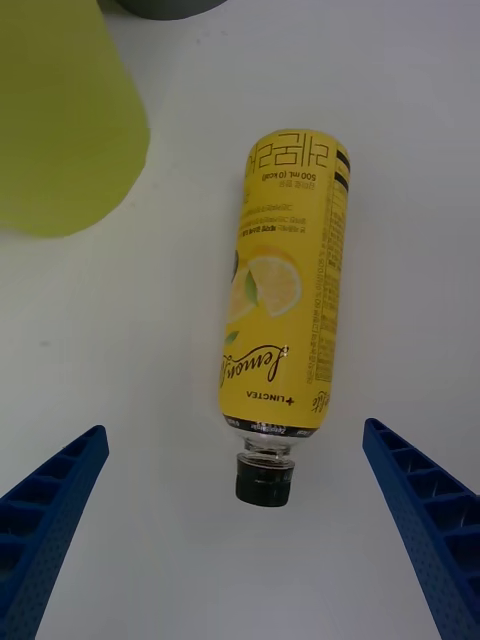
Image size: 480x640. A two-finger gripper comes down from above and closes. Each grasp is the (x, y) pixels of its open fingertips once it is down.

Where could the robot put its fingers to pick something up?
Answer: [[214, 313], [356, 325]]

